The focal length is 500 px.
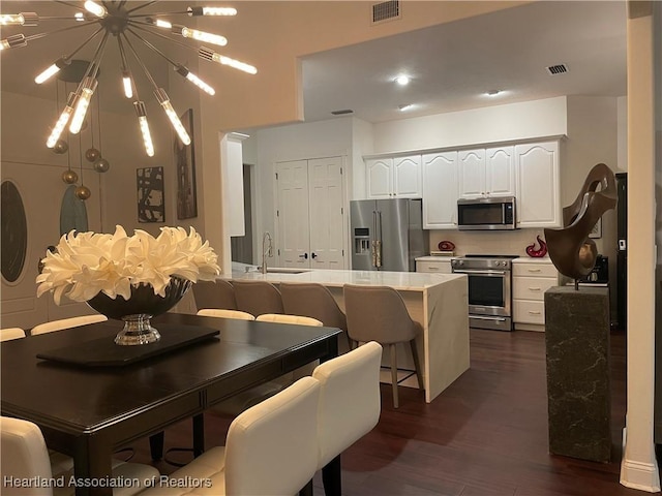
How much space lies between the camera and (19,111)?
531cm

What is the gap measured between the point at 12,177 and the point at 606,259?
657 cm

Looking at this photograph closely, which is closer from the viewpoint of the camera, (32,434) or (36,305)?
(32,434)

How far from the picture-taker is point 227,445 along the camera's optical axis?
1.38 metres

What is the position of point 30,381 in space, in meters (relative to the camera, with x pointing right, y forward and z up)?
(-1.02, 1.70, -0.45)

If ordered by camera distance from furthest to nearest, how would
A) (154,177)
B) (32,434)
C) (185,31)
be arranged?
(154,177) > (185,31) > (32,434)

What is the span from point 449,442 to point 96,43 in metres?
4.85

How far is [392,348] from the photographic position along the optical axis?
146 inches

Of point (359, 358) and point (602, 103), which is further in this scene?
point (602, 103)

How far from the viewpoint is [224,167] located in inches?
196

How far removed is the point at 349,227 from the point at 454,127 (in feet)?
6.47

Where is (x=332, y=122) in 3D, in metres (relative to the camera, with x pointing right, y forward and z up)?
(0.02, 7.11, 1.78)

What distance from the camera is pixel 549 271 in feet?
19.0

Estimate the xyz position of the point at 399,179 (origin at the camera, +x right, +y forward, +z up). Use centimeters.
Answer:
(97, 703, 97)

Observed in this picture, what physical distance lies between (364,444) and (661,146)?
2356mm

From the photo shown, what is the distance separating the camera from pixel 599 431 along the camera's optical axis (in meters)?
2.68

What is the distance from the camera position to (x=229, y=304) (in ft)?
13.8

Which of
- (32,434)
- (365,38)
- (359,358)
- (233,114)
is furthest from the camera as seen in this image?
(233,114)

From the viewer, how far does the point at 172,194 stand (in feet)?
19.4

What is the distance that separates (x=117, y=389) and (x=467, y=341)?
338cm

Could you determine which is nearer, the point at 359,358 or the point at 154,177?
the point at 359,358

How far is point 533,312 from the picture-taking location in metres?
5.91

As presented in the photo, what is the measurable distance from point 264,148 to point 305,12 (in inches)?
142
